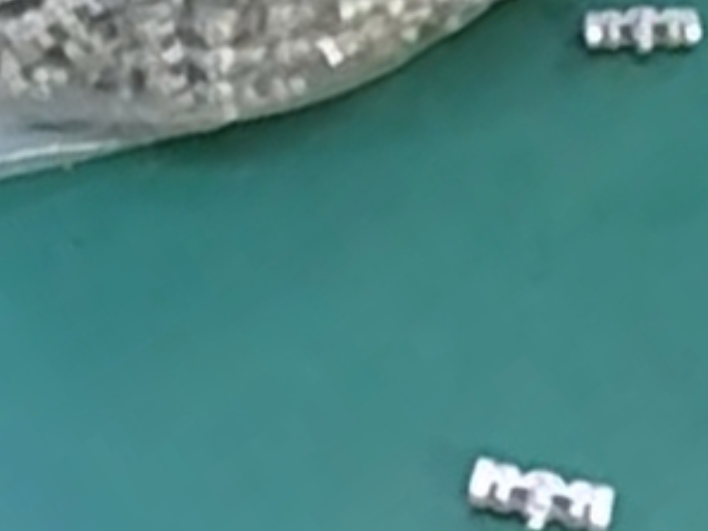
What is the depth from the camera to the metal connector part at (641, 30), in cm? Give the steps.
Opposite edges: (580, 30), (703, 30)
Actual size across the view ≈ 3.2 cm
Size in pixels = 703 - 580 = 123 px
Focal length ≈ 1720 px
Depth = focal length · actual size / size in pixels = 1720 · 3.2 / 123 = 44.7 cm
